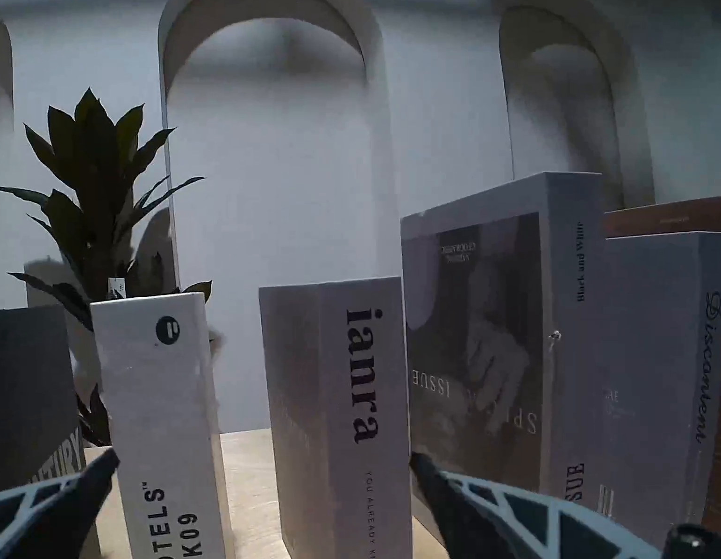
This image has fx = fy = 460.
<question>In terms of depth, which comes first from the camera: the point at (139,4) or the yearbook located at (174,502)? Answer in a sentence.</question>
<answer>That would be the yearbook located at (174,502).</answer>
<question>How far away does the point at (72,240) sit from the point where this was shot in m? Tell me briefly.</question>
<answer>1.14 m or so.</answer>
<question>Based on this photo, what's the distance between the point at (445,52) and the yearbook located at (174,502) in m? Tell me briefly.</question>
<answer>Close to 1.91 m.</answer>
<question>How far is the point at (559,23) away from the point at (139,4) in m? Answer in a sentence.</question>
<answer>I'd say 1.88 m.</answer>
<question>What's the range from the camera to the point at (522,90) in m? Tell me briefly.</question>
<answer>Close to 2.14 m.</answer>
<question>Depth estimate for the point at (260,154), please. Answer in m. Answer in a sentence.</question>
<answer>The depth is 1.74 m.</answer>
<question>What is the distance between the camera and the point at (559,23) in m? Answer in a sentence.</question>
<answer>It's 2.23 m away.</answer>
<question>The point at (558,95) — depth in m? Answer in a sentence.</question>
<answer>Its depth is about 2.21 m.</answer>
